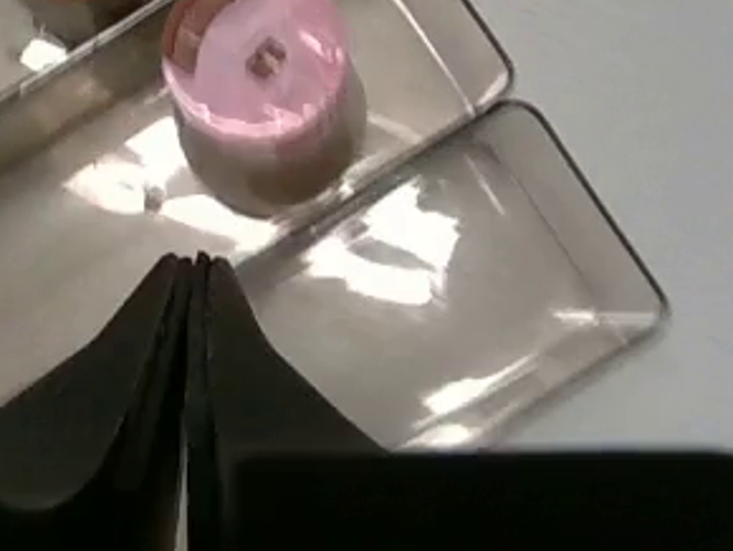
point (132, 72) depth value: 12.6 in
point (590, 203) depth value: 11.5 in
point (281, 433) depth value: 3.3 in
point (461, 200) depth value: 13.7 in
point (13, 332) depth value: 13.2 in
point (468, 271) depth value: 13.7 in
